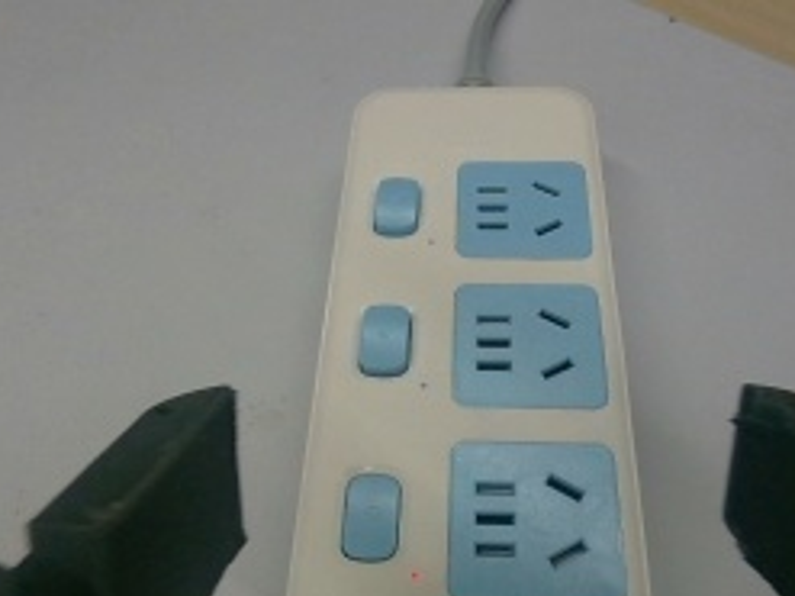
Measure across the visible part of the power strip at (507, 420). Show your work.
True span ~ 6.7 cm
Endpoints: (313, 420), (626, 420)
Span in pixels = 626 - 313 = 313 px
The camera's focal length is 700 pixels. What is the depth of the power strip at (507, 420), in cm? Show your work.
Distance from the camera = focal length * true span / span in pixels = 700 * 6.7 / 313 = 15.0 cm
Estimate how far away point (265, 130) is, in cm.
24.7
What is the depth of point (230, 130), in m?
0.25
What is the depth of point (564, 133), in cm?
19.5
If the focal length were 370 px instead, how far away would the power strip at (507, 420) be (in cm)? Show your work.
Distance from the camera = focal length * true span / span in pixels = 370 * 6.7 / 313 = 7.9 cm
